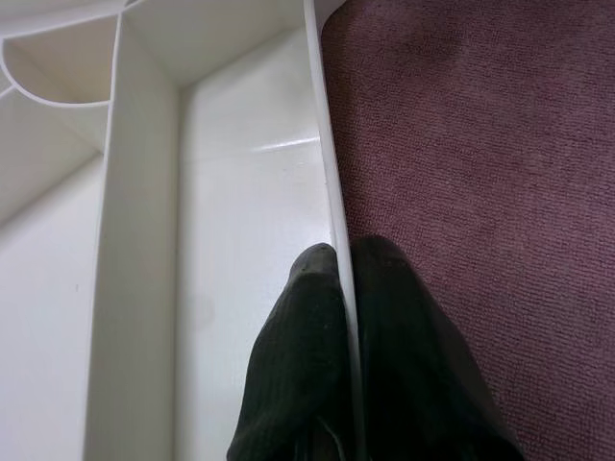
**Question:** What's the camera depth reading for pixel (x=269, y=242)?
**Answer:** Its depth is about 14.1 centimeters.

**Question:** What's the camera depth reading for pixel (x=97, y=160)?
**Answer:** Its depth is about 17.2 centimeters.

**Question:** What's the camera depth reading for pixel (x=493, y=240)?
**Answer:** Its depth is about 11.5 centimeters.

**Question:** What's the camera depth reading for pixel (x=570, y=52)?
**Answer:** Its depth is about 12.7 centimeters.

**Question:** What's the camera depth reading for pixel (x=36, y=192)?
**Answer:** Its depth is about 17.5 centimeters.

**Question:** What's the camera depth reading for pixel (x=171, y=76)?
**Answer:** Its depth is about 17.1 centimeters.

